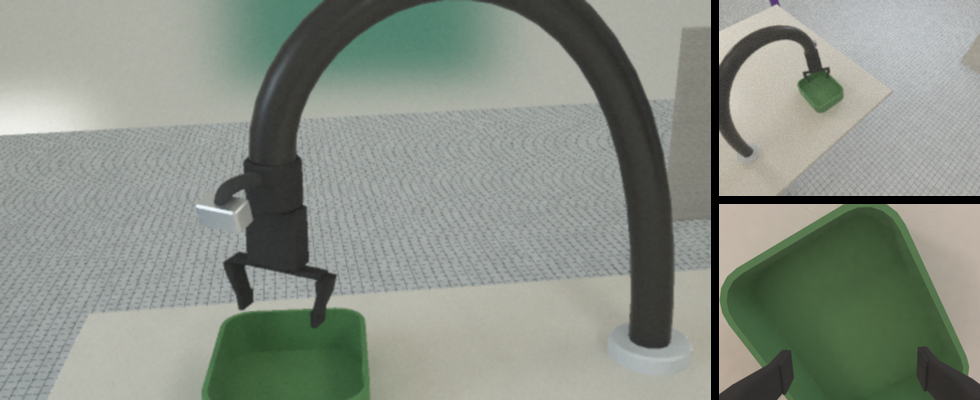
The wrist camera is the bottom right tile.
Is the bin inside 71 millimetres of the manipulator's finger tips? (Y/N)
N.
